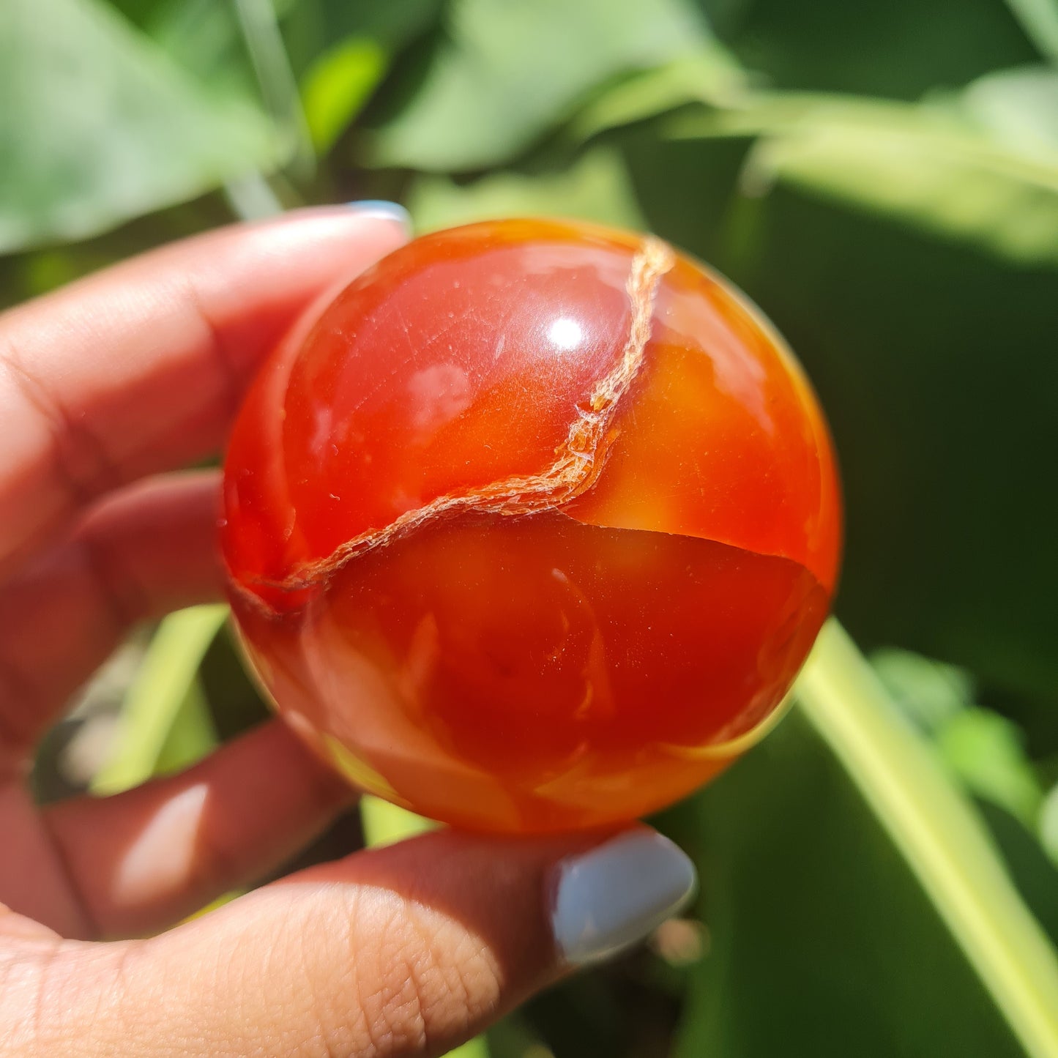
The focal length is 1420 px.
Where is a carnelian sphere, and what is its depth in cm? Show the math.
Location: (531, 525)
Edges: (264, 682), (798, 368)
Size in the image = sqrt((798 - 264)^2 + (682 - 368)^2) = 619 px
Real size ≈ 5.8 cm
Depth = focal length * real size / size in the image = 1420 * 5.8 / 619 = 13.3 cm
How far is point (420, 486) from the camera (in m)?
0.130
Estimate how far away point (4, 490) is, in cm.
16.7
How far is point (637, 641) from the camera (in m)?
0.131
